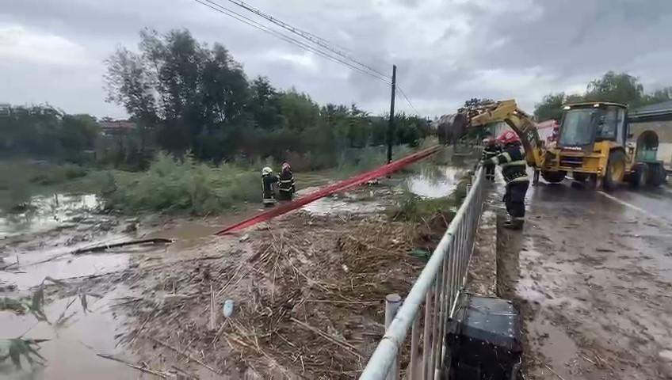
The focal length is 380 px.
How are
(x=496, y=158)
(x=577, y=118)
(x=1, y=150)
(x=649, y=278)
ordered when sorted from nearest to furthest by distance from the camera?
(x=649, y=278), (x=496, y=158), (x=1, y=150), (x=577, y=118)

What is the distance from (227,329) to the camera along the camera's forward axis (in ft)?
13.0

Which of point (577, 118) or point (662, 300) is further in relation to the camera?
point (577, 118)

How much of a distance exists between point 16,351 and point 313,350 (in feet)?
10.1

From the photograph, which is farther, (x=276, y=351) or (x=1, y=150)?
(x=1, y=150)

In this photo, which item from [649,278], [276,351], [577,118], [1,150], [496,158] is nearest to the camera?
[276,351]

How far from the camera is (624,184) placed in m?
12.6

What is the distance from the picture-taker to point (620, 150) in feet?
37.0

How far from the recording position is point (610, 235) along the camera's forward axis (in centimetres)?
647

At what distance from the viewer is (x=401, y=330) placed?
1275mm

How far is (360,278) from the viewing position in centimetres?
463

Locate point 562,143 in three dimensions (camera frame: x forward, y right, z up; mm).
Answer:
(11750, 6980, 1430)

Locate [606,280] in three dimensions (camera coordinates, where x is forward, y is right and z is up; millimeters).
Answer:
(4449, 3162, -1060)

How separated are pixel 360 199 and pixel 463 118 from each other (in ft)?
13.5

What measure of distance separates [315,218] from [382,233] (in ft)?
9.80

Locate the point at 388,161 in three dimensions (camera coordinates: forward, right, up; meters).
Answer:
(20.39, 2.82, 1.55)

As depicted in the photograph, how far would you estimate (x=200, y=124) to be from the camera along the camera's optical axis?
24422mm

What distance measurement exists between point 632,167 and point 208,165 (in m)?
17.5

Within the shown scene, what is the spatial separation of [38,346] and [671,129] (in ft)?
96.3

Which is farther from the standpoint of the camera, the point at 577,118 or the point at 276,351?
the point at 577,118

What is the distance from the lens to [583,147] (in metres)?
11.2

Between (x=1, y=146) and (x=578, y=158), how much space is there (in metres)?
15.0

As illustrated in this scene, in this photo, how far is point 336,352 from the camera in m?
3.45
